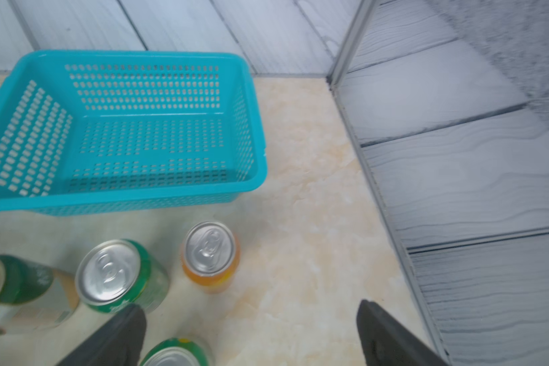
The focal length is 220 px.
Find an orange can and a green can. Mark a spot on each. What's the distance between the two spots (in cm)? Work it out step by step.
Orange can: pixel (211, 251), depth ≈ 22.3 cm
Green can: pixel (120, 277), depth ≈ 20.4 cm
Difference across the image ≈ 8.1 cm
Depth difference = 22.3 − 20.4 = 1.9 cm
Total distance = √(difference across the image² + depth difference²) = √(8.1² + 1.9²) = 8.3 cm
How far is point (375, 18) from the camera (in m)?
0.443
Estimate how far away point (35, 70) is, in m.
0.334
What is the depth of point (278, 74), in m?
0.553
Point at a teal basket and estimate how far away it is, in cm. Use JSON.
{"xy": [107, 130], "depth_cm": 41.5}
